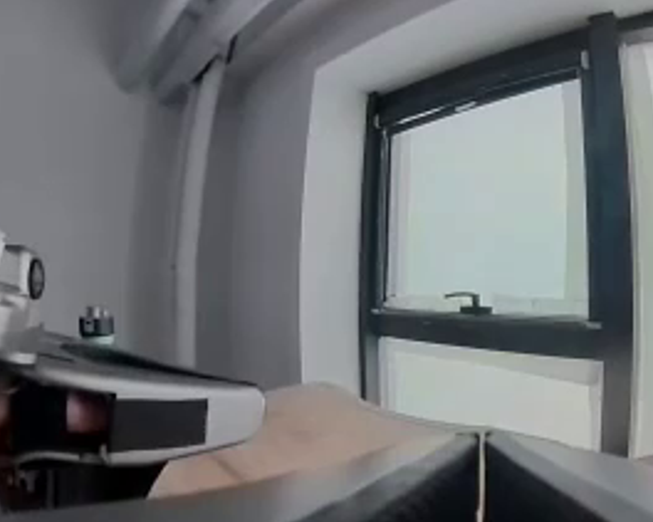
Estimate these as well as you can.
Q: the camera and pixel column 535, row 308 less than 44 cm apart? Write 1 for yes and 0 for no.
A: 0
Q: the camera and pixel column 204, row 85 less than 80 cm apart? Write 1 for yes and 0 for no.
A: 0
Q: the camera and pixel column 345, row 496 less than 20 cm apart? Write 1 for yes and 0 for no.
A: 1
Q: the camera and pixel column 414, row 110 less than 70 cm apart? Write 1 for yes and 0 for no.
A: 0
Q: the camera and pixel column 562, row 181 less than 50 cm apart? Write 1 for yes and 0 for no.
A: 0
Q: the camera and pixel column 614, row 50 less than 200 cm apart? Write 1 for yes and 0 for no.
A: 1
